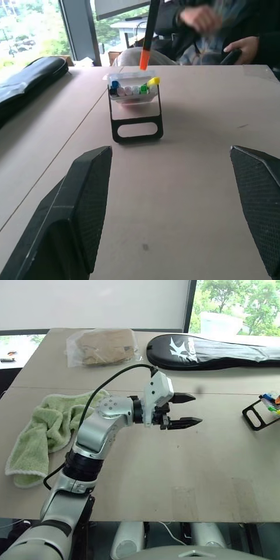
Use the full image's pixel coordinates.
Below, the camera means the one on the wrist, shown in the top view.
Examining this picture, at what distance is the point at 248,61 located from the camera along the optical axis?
0.759m

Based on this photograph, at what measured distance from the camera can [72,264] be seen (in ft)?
0.211

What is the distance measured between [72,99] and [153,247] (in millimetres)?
401

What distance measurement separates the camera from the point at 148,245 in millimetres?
219

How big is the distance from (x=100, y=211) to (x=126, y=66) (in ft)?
2.232

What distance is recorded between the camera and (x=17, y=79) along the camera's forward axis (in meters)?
0.575

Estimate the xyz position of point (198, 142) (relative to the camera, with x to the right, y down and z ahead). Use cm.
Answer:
(8.9, 0.3, 34.6)

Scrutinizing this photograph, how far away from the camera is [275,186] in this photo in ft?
0.220

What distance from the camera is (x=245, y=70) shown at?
597 millimetres

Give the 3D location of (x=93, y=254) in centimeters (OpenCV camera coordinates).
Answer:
(-1.5, 3.6, 7.3)

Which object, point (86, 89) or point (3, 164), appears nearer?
point (3, 164)

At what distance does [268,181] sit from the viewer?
0.232ft

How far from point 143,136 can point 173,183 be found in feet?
0.343

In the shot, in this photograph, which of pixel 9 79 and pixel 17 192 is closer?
pixel 17 192

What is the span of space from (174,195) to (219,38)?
0.767m

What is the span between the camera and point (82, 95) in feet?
1.764

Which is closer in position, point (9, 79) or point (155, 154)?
point (155, 154)
